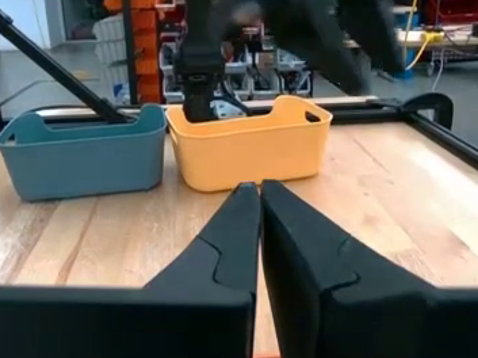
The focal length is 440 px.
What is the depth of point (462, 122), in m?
3.105
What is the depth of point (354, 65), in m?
0.297
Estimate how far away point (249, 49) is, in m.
2.384
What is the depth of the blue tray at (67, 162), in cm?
51.5
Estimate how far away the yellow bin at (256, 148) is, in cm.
54.1
